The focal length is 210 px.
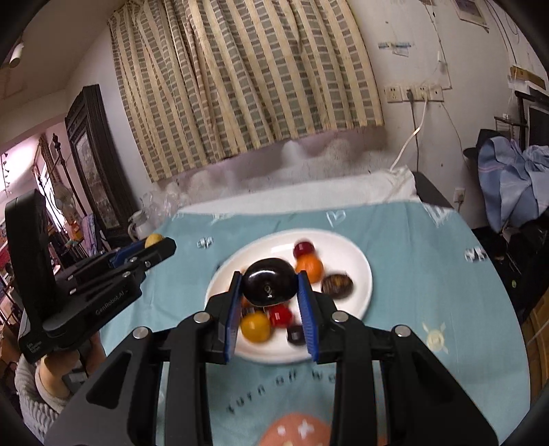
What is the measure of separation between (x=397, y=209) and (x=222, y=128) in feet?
2.847

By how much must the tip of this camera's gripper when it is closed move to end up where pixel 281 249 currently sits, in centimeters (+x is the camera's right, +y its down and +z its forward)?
(1.7, 1.2, 27.0)

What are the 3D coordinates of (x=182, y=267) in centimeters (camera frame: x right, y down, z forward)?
(-21.6, 10.4, 46.8)

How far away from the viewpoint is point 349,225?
1.334 feet

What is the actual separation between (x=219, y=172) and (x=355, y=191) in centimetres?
93.3

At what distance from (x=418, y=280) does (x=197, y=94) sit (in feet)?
3.619

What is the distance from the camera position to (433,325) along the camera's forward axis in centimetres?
16.8

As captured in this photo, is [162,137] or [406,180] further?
[162,137]

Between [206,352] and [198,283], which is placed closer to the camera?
[206,352]

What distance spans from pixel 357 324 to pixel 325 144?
3.465ft

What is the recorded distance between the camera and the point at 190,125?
0.966 metres

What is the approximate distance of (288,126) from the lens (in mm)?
909

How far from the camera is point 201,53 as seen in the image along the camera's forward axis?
0.729m

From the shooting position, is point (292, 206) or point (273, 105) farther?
point (273, 105)

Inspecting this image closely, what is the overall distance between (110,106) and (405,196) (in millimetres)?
1921

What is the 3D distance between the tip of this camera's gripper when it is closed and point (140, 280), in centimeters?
10.2

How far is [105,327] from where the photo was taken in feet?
1.079

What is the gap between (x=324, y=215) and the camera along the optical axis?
47.1 centimetres

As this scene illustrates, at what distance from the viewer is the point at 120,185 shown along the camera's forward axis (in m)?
1.346

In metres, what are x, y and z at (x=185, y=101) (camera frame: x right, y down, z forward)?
(-0.451, -0.642, 0.905)

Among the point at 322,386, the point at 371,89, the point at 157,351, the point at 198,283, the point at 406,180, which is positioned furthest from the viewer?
the point at 371,89

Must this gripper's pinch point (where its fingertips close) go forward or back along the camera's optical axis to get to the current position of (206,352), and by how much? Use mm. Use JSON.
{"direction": "back", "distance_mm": 65}

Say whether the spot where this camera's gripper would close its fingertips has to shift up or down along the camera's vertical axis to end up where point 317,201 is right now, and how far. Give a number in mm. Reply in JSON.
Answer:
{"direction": "up", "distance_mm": 94}

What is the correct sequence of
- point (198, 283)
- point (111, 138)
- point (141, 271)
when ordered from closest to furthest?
point (141, 271)
point (198, 283)
point (111, 138)

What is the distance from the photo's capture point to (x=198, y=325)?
71 millimetres

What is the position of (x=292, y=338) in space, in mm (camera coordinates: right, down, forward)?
(25, 137, 226)

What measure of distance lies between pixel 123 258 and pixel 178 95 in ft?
3.553
